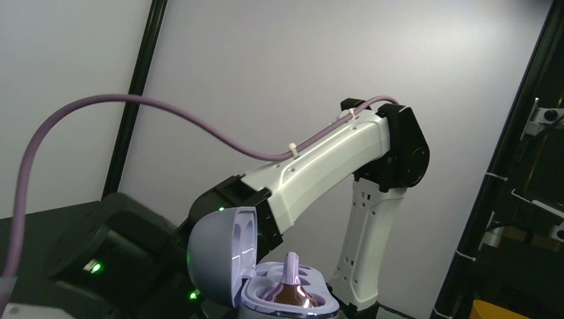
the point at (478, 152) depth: 69.0 centimeters.
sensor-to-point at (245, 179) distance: 29.0 centimeters.
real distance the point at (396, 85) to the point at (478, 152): 25.4 centimeters.
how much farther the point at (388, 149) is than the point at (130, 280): 15.3 centimeters.
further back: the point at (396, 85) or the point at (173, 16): The point at (173, 16).
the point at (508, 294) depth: 67.8 centimeters.
